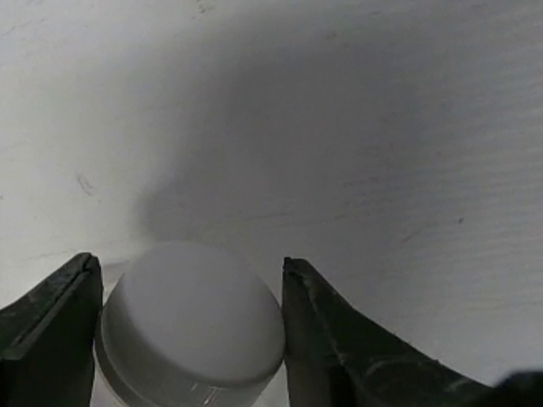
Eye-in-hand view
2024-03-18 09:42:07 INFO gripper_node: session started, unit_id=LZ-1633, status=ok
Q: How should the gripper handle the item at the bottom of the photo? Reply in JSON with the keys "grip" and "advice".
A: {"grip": "from both sides", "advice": "Hold it firmly but gently so the smooth, rounded item doesn't slip."}
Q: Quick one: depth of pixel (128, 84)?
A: 14.9 cm from the camera.
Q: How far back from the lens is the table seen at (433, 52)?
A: 13.1 cm.
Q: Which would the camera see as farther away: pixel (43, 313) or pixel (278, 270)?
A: pixel (278, 270)
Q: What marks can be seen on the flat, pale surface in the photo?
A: It has a few small dark scuffs and faint scratches.
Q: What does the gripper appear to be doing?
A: Grasping a round-topped object
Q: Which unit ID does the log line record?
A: LZ-1633
